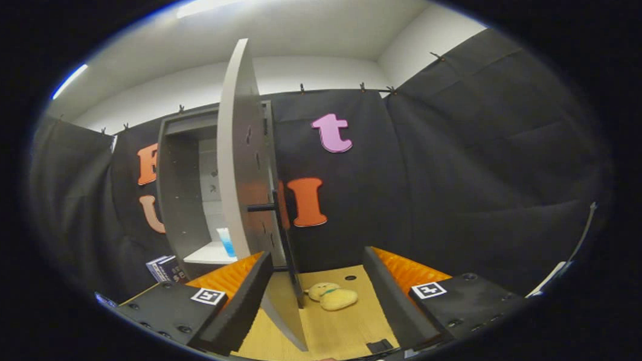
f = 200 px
Question: Locate a wooden table with one point. Don't guess: give 'absent' if it isn't shown.
Answer: (345, 332)

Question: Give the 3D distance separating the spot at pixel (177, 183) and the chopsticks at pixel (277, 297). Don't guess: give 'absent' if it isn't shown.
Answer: absent

Question: How far back from the lens is the spot at pixel (407, 320)?
Answer: 0.060 m

Question: Tell me if the white bottom shelf is beyond 0.3 m from the camera. Don't guess: give 'absent' if it isn't shown.
Answer: Yes

